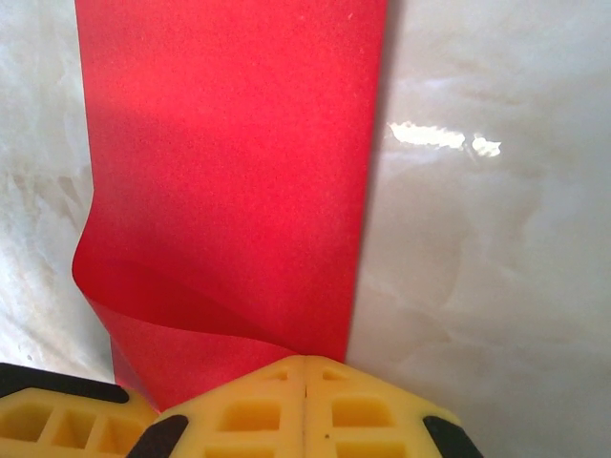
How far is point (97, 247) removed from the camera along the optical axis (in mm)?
129

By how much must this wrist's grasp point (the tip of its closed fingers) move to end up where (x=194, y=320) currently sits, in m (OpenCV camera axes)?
(-0.034, -0.009, 0.018)

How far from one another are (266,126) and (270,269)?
3.3 centimetres

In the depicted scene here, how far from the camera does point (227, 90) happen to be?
84 millimetres

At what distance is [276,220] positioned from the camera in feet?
0.284

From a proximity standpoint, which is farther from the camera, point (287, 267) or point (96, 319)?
point (96, 319)

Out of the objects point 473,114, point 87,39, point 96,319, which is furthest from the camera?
point 96,319

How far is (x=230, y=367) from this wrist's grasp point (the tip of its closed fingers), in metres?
0.026

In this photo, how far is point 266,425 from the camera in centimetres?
7.2

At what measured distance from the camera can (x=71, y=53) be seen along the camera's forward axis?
4.37 inches

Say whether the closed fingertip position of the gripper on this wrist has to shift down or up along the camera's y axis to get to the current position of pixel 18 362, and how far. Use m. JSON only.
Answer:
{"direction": "down", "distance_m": 0.035}

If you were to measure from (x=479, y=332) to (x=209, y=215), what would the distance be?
0.067m

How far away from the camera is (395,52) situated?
0.065 meters

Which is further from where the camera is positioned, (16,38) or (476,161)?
(16,38)

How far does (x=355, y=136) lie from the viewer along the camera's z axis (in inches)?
2.84

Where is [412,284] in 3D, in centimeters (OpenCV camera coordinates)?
(2.1, 1.0, 7.4)

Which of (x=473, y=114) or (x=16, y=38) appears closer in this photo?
(x=473, y=114)

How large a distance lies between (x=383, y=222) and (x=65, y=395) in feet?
0.322

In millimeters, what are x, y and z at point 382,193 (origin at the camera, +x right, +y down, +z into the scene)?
(15, -8, 73)

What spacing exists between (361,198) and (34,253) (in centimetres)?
15.3

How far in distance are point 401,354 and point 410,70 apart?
5.6cm

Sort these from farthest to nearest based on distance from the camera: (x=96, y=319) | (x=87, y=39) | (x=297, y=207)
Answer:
(x=96, y=319)
(x=87, y=39)
(x=297, y=207)

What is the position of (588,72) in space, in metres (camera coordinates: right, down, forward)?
(0.040, -0.023, 0.053)

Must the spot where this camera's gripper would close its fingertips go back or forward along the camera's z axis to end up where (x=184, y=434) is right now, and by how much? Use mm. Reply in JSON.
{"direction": "back", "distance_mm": 35}

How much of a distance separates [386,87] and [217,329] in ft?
0.255

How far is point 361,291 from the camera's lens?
81 mm

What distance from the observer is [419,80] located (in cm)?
6.4
